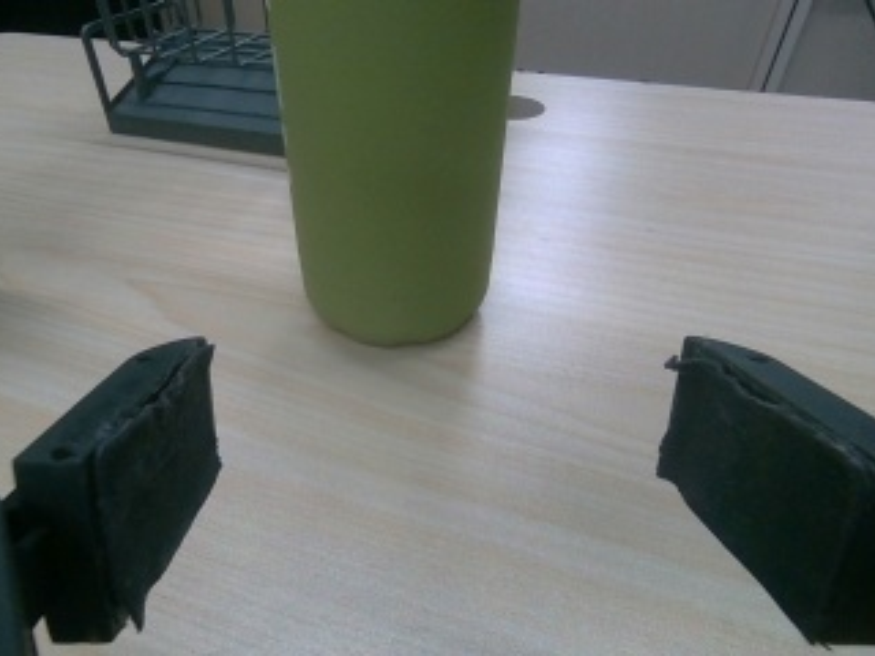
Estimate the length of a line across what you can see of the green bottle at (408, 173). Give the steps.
Real size ≈ 6.3 cm
Opposite edges: (291, 173), (499, 173)
Size in the image = 499 - 291 = 208 px
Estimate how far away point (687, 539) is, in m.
0.15
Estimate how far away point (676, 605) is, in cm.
13.8
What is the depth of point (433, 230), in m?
0.18
